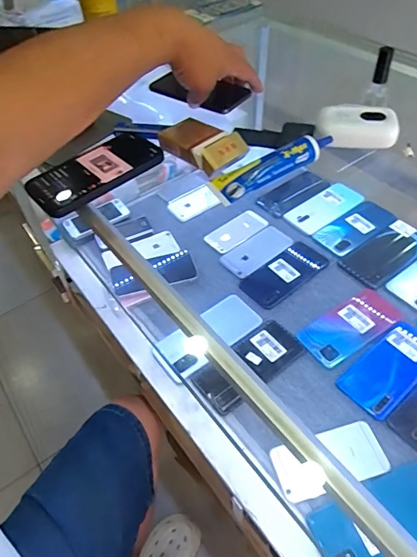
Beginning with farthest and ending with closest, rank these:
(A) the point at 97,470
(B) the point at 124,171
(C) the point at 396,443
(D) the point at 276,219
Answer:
(D) the point at 276,219
(A) the point at 97,470
(C) the point at 396,443
(B) the point at 124,171

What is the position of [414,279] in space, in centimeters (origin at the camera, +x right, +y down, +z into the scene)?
(33.7, 0.2, 68.8)

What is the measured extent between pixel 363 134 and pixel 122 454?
0.56m

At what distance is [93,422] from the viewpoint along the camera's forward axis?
27.47 inches

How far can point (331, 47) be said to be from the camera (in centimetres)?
92.1

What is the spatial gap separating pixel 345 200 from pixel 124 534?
0.68 metres

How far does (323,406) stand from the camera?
56.5 centimetres

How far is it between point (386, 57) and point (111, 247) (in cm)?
38.1

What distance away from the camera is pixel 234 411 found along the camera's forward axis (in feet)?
1.82

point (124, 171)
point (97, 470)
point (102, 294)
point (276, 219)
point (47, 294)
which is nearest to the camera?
point (124, 171)

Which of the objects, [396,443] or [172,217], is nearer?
[396,443]

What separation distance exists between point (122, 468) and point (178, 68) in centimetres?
56.2

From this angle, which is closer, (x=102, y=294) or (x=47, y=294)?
(x=102, y=294)

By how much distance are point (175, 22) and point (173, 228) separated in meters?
0.42

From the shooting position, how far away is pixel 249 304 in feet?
2.22

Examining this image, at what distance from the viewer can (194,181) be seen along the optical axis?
91.9 centimetres

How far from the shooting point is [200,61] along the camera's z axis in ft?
1.53

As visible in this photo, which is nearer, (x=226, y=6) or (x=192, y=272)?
(x=192, y=272)

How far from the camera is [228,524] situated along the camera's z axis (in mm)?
1039

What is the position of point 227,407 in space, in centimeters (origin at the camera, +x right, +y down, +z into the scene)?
(2.6, 17.0, 55.5)

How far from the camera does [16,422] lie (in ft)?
4.27

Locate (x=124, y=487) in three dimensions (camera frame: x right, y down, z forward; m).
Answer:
(-0.126, 0.313, 0.630)

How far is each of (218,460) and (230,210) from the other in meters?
0.47
